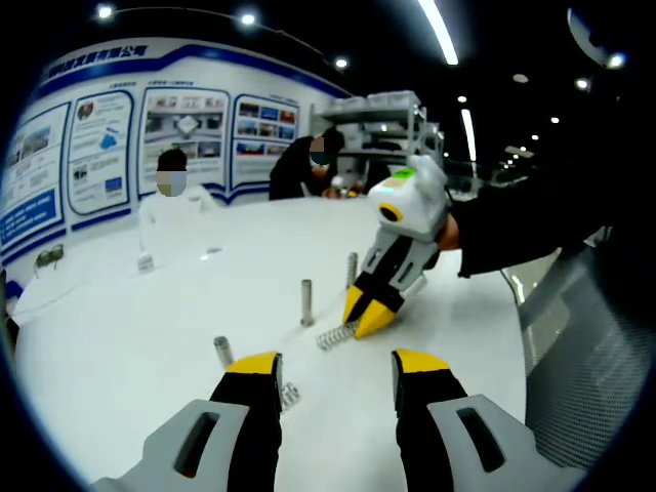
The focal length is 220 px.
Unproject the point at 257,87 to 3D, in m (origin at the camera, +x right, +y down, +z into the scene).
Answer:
(-0.847, -1.850, 1.824)

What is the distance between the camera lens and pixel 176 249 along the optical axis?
1.433ft

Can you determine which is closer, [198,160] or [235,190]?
[198,160]

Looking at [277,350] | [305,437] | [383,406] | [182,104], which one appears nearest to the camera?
[305,437]

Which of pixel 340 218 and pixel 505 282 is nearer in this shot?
pixel 505 282

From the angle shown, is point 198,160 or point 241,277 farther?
point 198,160

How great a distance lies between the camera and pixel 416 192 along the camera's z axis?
0.619 ft

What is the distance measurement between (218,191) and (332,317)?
2187mm

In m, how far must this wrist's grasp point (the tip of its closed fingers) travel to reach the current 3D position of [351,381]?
0.083

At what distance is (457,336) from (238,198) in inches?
94.00

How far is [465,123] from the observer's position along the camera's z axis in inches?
124.77

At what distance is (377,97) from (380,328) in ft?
8.713

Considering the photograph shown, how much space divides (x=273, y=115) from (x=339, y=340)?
265.9cm

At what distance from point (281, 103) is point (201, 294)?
2.680 meters

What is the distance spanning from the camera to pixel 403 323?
0.837ft

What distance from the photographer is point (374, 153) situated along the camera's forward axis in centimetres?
212.5

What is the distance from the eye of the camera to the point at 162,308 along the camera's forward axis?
232mm

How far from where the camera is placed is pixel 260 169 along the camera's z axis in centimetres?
228.1

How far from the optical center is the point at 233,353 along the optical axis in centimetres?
19.0

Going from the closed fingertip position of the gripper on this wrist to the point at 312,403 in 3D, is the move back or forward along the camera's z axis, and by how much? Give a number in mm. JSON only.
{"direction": "forward", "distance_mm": 32}

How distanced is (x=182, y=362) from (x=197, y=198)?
48.93 inches

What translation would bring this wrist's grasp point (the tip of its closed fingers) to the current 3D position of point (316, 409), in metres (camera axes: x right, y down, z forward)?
(-0.017, 0.069, 0.026)

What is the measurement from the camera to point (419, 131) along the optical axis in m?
2.250

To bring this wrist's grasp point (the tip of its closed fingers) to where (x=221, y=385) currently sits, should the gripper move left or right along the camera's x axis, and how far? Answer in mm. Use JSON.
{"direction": "left", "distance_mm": 47}

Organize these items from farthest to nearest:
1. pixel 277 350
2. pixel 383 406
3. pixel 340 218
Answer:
pixel 340 218 → pixel 277 350 → pixel 383 406

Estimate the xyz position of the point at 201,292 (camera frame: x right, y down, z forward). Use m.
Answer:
(-0.202, 0.063, 0.286)

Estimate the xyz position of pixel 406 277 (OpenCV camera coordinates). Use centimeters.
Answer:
(7.6, 2.7, 21.5)
